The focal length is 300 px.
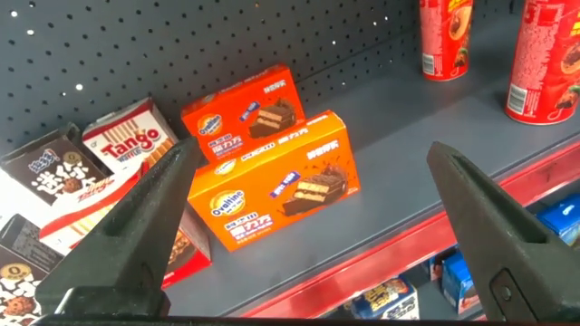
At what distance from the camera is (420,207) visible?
0.321 m

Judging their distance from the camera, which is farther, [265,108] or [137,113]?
[265,108]

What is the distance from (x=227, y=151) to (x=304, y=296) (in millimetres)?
272

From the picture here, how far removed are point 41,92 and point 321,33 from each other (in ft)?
1.335

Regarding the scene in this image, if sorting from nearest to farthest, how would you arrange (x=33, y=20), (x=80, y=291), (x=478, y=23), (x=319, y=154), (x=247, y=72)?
(x=80, y=291), (x=319, y=154), (x=33, y=20), (x=247, y=72), (x=478, y=23)

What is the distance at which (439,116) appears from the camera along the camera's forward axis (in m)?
0.419

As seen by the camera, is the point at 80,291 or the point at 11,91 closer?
the point at 80,291

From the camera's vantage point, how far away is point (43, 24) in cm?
35.4

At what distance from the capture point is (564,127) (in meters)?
0.340

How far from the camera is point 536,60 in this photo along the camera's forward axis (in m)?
0.311

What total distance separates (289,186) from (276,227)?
6.2 cm

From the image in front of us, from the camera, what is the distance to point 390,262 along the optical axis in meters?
0.309

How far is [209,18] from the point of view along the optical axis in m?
0.411

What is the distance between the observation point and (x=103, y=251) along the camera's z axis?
7.3 centimetres

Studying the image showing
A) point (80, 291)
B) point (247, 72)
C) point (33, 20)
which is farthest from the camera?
point (247, 72)

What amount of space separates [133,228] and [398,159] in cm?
35.3

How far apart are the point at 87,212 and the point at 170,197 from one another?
0.221 meters

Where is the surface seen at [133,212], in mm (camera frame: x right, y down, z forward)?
(-45, 13, 85)

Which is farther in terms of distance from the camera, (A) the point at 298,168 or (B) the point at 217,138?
(B) the point at 217,138

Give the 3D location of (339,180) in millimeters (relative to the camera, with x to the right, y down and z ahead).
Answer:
(56, 17, 340)

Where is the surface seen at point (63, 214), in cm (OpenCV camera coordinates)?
(-20.8, 4.4, 26.9)

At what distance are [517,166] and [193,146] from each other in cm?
35.2

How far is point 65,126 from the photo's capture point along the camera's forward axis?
416 mm
